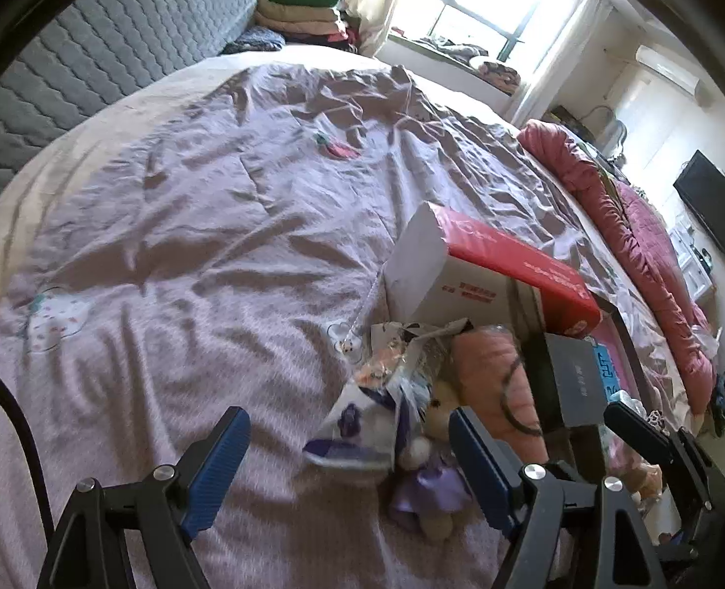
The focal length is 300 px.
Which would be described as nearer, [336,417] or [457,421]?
[457,421]

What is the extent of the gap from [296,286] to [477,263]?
0.121 meters

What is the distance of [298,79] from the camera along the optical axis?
1.494ft

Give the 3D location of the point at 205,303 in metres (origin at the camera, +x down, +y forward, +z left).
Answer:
(0.004, 0.173, 0.099)

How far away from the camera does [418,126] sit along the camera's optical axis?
0.496m

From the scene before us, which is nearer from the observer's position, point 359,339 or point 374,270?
point 359,339

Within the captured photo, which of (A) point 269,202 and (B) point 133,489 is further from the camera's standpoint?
(A) point 269,202

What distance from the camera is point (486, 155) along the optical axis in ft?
2.122

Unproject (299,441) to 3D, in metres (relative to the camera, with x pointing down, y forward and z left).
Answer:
(0.075, 0.140, 0.032)

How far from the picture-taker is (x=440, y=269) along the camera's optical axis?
6.77 inches

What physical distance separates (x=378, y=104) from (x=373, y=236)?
1.257ft

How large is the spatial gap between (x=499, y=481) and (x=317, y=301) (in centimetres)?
16.4

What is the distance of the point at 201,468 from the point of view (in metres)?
0.066

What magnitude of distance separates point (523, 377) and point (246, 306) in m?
0.176

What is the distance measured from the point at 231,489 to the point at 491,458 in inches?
4.61

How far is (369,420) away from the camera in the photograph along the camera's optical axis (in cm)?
13.0

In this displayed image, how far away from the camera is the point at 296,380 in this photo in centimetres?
16.1

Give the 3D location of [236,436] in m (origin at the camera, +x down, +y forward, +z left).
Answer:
(0.049, 0.091, 0.045)

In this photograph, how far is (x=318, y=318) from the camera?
19.6cm

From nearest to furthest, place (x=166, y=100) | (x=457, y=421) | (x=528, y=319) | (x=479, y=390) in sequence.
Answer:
(x=457, y=421), (x=479, y=390), (x=528, y=319), (x=166, y=100)

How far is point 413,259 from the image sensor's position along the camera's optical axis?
20.8 centimetres

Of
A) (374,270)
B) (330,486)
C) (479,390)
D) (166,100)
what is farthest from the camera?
(166,100)

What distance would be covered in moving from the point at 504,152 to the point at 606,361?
0.592m
